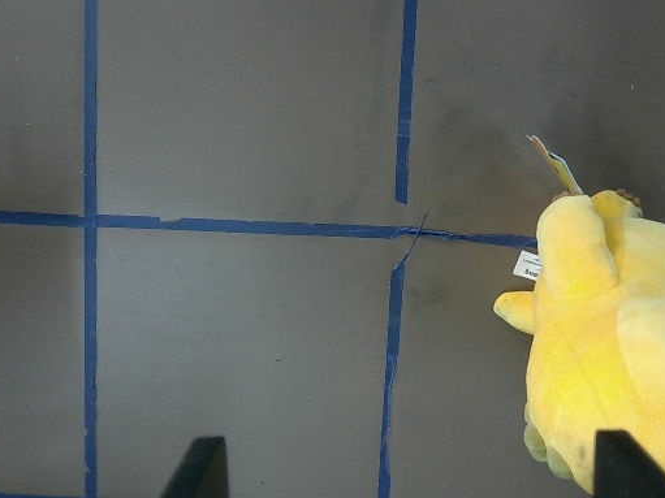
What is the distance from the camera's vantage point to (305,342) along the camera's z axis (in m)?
0.496

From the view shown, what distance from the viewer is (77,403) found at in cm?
51.0

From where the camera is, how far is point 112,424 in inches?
20.15

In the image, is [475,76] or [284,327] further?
[284,327]

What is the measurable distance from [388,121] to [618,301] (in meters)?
0.224

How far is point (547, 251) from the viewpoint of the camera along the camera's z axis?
1.192 ft

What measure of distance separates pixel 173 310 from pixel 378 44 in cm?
26.6

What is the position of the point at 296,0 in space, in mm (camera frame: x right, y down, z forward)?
(-28, -190, 457)

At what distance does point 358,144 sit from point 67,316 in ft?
0.894

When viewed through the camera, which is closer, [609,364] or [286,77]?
[609,364]

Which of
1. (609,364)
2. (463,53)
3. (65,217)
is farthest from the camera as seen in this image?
(65,217)

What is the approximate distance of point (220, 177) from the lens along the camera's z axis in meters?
0.479

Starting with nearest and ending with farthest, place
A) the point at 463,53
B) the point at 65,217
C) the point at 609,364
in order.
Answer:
the point at 609,364
the point at 463,53
the point at 65,217

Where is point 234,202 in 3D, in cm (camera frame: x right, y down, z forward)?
(-7.7, -3.7, 48.1)

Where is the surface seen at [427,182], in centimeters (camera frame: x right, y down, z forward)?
(7.5, -5.3, 47.4)

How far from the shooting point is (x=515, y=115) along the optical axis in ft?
1.522

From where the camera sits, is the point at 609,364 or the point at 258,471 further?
the point at 258,471

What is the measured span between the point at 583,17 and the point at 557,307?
24.5 cm

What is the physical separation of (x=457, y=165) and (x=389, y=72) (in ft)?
0.296

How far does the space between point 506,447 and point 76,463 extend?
35.9cm

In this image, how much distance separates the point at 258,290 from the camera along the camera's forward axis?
49.1cm

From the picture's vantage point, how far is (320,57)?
1.518ft

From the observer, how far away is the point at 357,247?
0.483m
